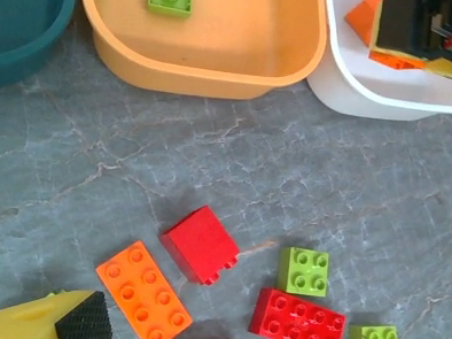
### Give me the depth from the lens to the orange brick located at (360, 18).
41.5 cm

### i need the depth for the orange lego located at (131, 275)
28.1 cm

